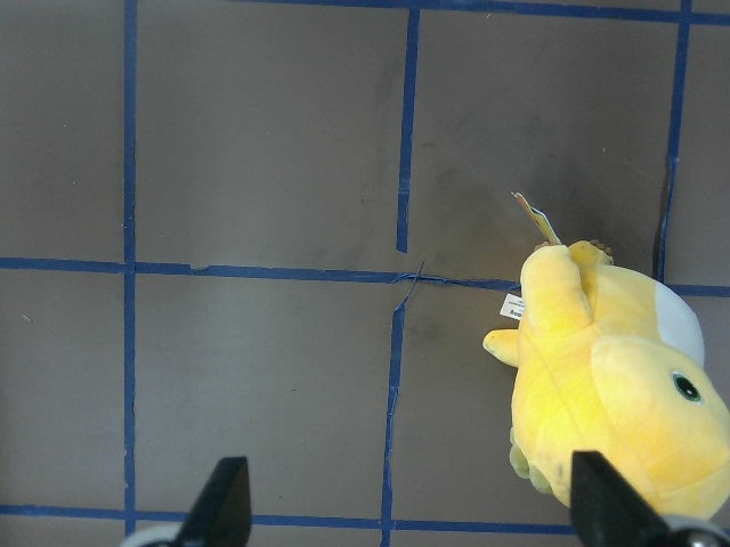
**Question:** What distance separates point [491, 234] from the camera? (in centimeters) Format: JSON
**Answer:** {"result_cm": 47}

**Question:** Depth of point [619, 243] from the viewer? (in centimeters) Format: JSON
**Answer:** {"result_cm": 47}

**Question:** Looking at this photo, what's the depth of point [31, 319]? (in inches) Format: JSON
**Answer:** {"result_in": 19}

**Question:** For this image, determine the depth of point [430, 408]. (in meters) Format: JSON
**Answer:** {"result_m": 0.49}

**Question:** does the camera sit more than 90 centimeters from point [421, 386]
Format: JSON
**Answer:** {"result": false}

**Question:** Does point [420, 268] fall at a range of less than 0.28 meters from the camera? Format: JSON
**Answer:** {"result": false}

